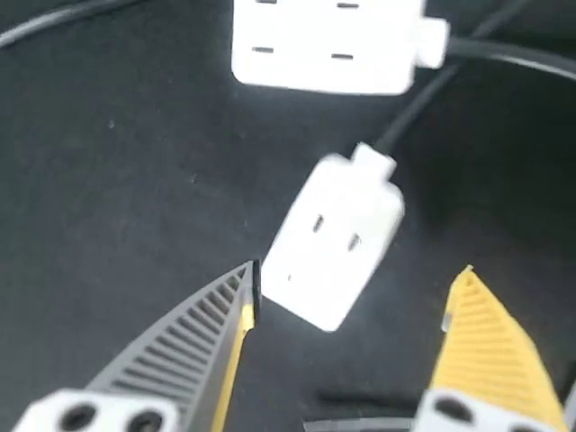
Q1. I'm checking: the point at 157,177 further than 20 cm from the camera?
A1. No

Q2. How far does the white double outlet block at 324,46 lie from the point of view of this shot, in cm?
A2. Approximately 10.7 cm

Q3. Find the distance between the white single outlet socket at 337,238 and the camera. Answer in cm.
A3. Approximately 12.7 cm

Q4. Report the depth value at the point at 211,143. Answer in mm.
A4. Approximately 144 mm

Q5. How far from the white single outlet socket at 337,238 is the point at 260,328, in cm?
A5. Approximately 5.6 cm

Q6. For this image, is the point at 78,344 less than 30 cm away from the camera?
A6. Yes

